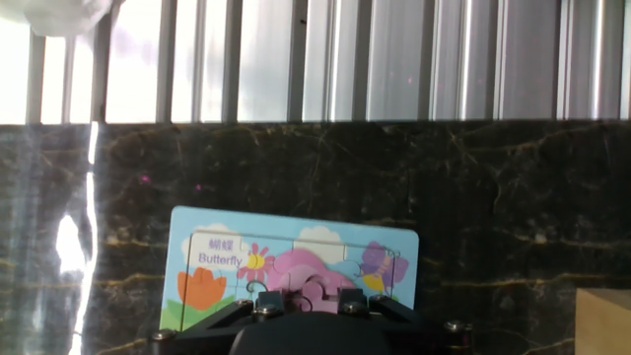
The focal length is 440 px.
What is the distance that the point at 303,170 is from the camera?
27.0 cm

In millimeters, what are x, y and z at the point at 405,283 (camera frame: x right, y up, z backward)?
(52, -65, -264)

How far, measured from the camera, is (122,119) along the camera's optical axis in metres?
0.272

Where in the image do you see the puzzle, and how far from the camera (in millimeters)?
[295, 258], 264 millimeters

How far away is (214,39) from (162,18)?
0.113 ft

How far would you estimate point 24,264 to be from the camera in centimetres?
26.9

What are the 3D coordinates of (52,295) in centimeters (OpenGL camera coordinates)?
(-16.0, -7.3, -26.9)

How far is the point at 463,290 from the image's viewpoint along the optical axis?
268 mm

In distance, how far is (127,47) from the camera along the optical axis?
0.898 feet

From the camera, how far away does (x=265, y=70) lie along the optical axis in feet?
0.896

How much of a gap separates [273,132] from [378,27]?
0.091m

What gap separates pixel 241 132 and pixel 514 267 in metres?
0.183

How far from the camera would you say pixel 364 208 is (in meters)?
0.269

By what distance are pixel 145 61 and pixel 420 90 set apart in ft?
0.555

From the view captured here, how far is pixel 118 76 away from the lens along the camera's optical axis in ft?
0.896
